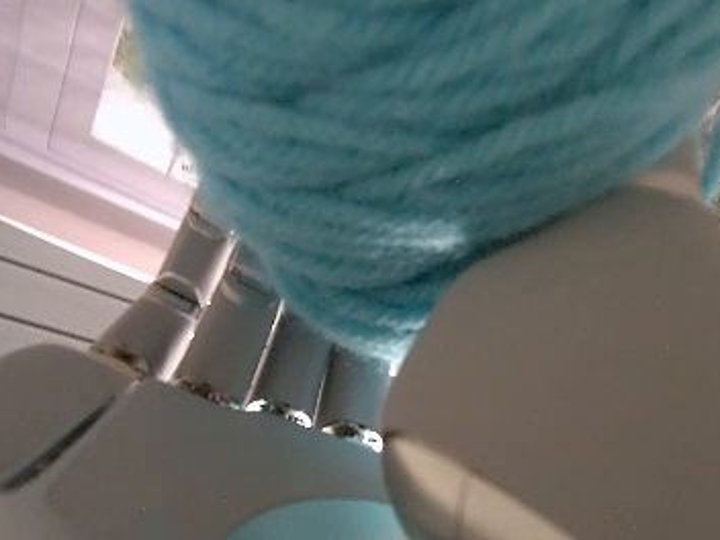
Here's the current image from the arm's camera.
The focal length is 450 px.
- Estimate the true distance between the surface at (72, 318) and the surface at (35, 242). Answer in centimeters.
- About 30.6 centimeters
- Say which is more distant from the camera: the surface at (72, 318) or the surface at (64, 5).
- The surface at (72, 318)
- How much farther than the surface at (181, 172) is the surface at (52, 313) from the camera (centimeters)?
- About 65.7 centimeters
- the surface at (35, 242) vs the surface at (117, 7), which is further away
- The surface at (35, 242)
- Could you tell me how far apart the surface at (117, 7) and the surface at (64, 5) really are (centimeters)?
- About 6.5 centimeters
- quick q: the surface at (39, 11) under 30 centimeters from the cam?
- No
